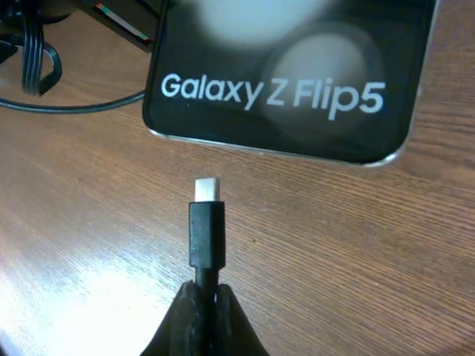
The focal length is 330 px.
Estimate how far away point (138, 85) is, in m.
0.345
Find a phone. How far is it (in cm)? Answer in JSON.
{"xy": [285, 76], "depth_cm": 8.3}
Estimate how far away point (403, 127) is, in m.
0.071
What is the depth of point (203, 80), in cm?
9.2
